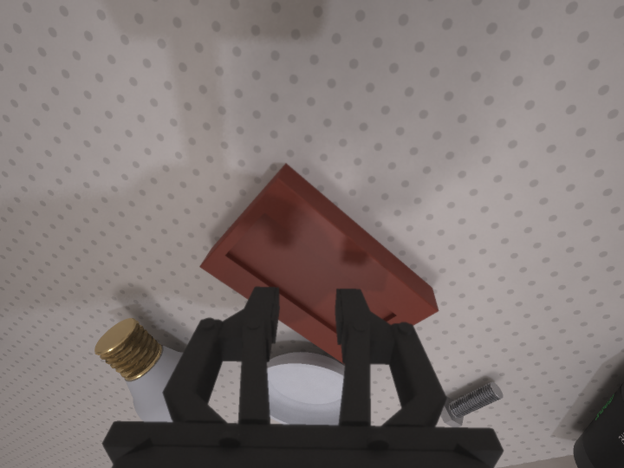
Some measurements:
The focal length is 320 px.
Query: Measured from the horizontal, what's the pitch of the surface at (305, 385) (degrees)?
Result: 0
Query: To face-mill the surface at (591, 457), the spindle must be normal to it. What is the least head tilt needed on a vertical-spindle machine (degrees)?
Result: 87
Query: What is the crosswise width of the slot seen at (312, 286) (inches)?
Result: 1.3
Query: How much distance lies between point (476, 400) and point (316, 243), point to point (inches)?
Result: 5.9
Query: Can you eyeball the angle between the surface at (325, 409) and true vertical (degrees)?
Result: 44
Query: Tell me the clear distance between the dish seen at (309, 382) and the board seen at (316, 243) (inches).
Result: 0.3
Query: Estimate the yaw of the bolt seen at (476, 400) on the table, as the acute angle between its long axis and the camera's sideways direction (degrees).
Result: 56
